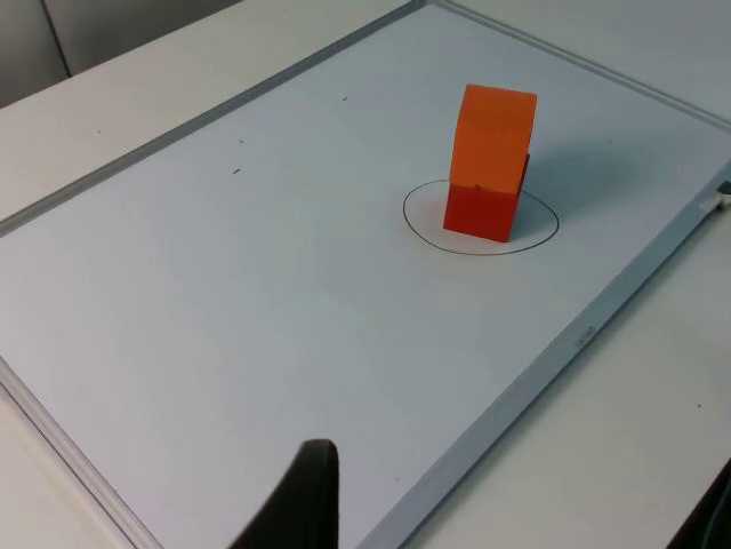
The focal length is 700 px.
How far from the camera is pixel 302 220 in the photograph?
1.818ft

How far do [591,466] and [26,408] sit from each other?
0.35 meters

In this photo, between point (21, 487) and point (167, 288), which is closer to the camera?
point (21, 487)

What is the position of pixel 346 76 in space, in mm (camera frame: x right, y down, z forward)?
(-22, -208, 693)

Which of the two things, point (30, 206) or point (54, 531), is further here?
point (30, 206)

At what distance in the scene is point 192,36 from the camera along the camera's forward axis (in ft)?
2.48

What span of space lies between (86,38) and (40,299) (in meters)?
0.39

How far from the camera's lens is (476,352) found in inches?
18.42

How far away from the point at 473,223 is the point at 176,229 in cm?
23.0

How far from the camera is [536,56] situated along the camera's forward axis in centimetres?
71.5

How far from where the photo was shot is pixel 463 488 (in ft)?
1.34

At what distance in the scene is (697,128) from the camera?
63.2 centimetres

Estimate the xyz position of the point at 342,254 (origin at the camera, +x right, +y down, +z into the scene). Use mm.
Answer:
(-21, -25, 529)

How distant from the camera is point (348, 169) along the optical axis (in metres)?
0.59

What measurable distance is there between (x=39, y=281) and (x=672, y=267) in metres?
0.46

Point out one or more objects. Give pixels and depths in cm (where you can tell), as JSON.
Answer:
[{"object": "orange cube", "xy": [493, 136], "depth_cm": 46.9}, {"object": "red cube", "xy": [480, 209], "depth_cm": 51.6}, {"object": "drawn ring", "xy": [537, 239]}]

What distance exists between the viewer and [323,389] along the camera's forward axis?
1.472 ft

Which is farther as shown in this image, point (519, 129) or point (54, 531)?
point (519, 129)
